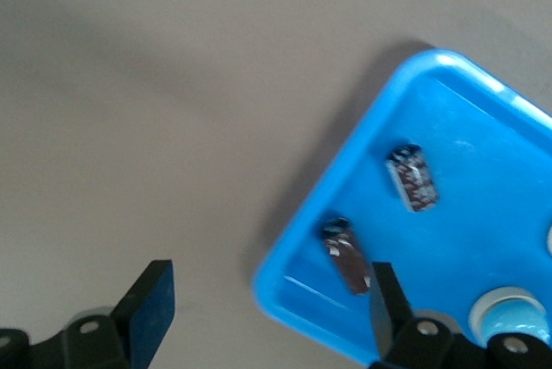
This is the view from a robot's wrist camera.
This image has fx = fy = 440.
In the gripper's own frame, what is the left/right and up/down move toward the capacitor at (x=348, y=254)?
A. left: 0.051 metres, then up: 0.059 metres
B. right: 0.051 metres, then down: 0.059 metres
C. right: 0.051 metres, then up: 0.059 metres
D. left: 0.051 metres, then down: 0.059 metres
B. right: 0.051 metres, then down: 0.059 metres
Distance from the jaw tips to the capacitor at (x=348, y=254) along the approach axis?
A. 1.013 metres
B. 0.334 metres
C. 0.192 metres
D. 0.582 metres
C. 0.192 metres
